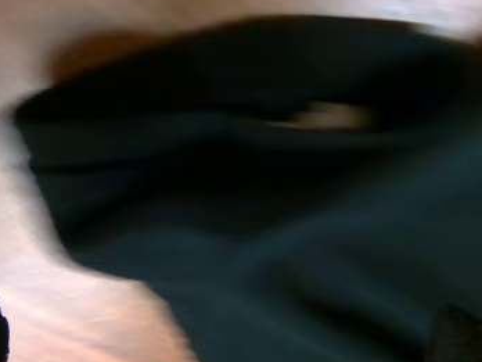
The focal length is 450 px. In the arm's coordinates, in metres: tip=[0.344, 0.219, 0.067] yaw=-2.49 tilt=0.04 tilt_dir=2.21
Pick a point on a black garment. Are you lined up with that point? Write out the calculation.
Black garment: at (304, 236)
Where the gripper would land: (215, 158)
Offset right in the picture: about 0.034 m
Offset up in the picture: about -0.031 m
Picture right, in the arm's axes = (cos(yaw), sin(yaw)) = (cos(-2.49), sin(-2.49)) = (-0.795, -0.606)
Picture up, in the arm's axes = (-sin(yaw), cos(yaw)) = (0.606, -0.795)
Move = offset right * picture right + offset up * picture up = 0.034 * (-0.795, -0.606) + (-0.031) * (0.606, -0.795) = (-0.046, 0.004) m
Goal = tip + move = (0.344, 0.219) + (-0.046, 0.004) = (0.298, 0.223) m
Distance to move = sqrt((-0.046)^2 + 0.004^2) = 0.046 m
Lined up (within 0.02 m)? 0.046 >= 0.02, so no
